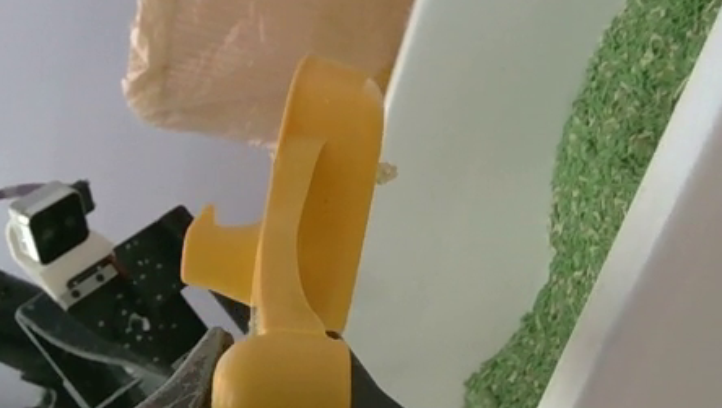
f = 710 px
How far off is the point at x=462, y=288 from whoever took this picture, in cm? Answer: 47.9 cm.
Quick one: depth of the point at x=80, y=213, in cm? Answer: 45.1 cm.
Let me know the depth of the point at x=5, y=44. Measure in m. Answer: 0.818 m.
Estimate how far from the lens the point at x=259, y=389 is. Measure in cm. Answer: 9.2 cm.
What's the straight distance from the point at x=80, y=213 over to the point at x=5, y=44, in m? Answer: 0.482 m.
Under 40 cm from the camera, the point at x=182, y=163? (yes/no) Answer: No.
